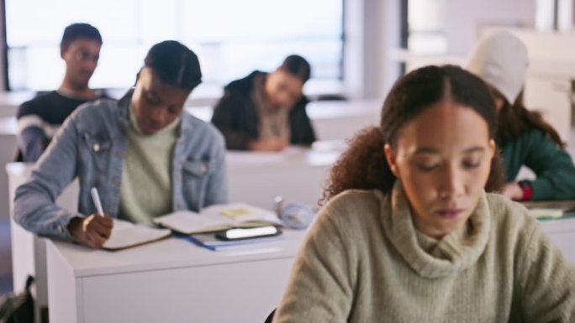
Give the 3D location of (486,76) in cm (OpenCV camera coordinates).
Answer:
(63, -27, 323)

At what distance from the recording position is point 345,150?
1854mm

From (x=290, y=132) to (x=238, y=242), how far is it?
244cm

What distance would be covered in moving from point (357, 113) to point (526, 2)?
1539mm

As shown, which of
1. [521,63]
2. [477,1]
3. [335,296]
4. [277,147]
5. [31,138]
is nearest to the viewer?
[335,296]

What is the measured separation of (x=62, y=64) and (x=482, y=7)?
369cm

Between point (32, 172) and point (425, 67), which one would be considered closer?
point (425, 67)

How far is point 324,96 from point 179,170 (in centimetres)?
534

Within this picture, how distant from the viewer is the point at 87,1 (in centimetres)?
731

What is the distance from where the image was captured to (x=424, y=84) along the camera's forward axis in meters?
1.59

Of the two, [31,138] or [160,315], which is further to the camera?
[31,138]

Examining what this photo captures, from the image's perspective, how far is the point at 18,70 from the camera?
24.3ft

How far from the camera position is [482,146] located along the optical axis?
157cm

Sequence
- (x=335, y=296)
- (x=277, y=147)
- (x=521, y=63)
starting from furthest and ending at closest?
(x=277, y=147) → (x=521, y=63) → (x=335, y=296)

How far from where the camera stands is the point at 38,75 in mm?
7520

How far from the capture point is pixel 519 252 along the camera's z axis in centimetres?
171

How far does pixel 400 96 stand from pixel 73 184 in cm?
208

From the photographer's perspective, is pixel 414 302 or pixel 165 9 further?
pixel 165 9

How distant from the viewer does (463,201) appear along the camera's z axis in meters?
1.58

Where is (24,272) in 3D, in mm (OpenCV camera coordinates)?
(-967, 408, 3742)

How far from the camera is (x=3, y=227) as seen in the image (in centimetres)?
654

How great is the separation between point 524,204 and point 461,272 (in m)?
1.52

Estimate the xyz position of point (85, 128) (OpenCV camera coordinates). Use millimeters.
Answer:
(-586, -95, 2947)
